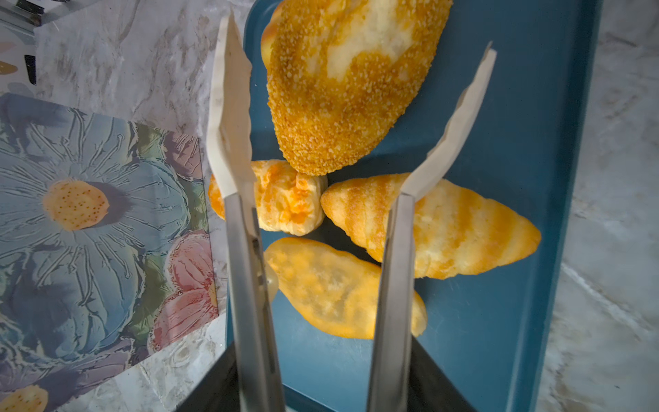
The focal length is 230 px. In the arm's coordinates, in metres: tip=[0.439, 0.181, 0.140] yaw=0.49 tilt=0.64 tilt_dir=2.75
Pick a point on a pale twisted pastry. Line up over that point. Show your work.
Pale twisted pastry: at (472, 236)
Spot straight below the gripper: (368, 280)
Error right in the image ≈ 0.064 m
Error up in the image ≈ 0.033 m
Image right, in the arm's axes = (cos(yaw), sin(yaw)) = (cos(0.49), sin(0.49)) = (0.882, 0.471)
Image up, in the arm's axes = (-sin(yaw), cos(yaw)) = (-0.471, 0.882)
Move = error right * image right + error up * image up = 0.064 * (0.882, 0.471) + 0.033 * (-0.471, 0.882) = (0.041, 0.059) m
New position = tip + move = (0.439, 0.181) + (0.041, 0.059) = (0.480, 0.240) m
Distance to move = sqrt(0.041^2 + 0.059^2) = 0.072 m
Lined up before the move (within 0.02 m)? 0.072 >= 0.02, so no
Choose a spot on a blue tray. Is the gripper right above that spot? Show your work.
Blue tray: at (484, 338)
Spot straight below the gripper: (368, 280)
Error right in the image ≈ 0.077 m
Error up in the image ≈ -0.041 m
Image right, in the arm's axes = (cos(yaw), sin(yaw)) = (cos(0.49), sin(0.49)) = (0.882, 0.471)
Image up, in the arm's axes = (-sin(yaw), cos(yaw)) = (-0.471, 0.882)
Move = error right * image right + error up * image up = 0.077 * (0.882, 0.471) + (-0.041) * (-0.471, 0.882) = (0.087, 0.000) m
New position = tip + move = (0.439, 0.181) + (0.087, 0.000) = (0.526, 0.181) m
Distance to move = sqrt(0.087^2 + 0.000^2) = 0.087 m
Lined up (within 0.02 m)? 0.087 >= 0.02, so no
